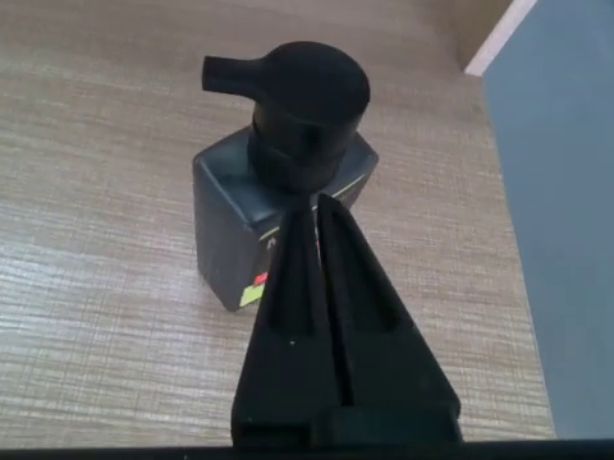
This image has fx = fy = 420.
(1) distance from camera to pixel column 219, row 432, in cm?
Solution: About 19.0 cm.
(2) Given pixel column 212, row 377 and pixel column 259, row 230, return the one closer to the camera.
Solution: Pixel column 259, row 230.
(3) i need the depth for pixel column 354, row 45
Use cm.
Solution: About 32.5 cm.
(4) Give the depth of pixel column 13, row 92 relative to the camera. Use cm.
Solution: About 24.2 cm.
